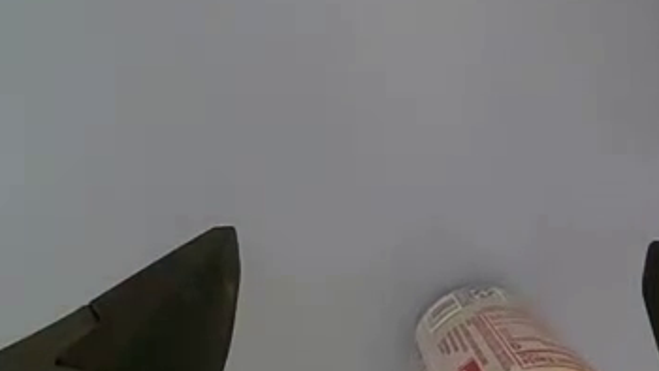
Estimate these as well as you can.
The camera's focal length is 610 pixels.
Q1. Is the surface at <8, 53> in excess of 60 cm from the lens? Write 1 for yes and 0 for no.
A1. 0

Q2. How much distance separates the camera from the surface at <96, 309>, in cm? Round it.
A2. 8 cm, roughly.

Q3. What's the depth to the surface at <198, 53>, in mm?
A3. Estimated at 281 mm.

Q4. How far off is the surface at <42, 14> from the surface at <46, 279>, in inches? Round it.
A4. Roughly 5 in.

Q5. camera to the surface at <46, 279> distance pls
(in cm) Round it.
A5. Around 29 cm.

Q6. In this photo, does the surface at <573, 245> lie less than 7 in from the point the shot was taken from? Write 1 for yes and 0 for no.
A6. 0

